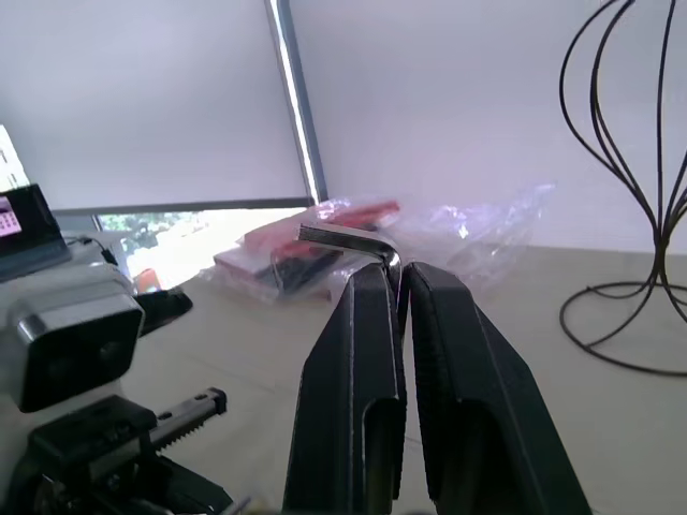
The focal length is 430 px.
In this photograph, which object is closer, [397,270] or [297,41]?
[397,270]

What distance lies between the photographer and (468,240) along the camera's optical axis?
0.541m

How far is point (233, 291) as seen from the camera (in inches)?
25.35

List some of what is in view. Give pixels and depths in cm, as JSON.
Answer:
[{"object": "loose hex key", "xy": [350, 238], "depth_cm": 10.2}]

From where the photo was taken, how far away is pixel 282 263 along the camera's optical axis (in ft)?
1.950

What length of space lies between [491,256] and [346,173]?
401mm

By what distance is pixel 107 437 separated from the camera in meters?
0.156

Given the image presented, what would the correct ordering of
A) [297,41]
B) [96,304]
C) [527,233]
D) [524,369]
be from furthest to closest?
[297,41] > [527,233] > [96,304] > [524,369]

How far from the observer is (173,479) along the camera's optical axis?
16.4cm

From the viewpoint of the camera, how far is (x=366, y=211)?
714mm

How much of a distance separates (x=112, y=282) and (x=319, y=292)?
0.410m

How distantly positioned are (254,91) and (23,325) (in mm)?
821

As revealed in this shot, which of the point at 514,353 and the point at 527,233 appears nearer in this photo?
the point at 514,353

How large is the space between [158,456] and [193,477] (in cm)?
1.8

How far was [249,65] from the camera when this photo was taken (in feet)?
2.795

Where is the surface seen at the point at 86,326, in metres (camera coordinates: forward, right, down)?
(0.147, -0.088, 0.024)

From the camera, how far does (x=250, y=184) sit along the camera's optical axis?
96.5cm

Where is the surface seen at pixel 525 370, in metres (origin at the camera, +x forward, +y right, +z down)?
(0.066, 0.029, 0.018)
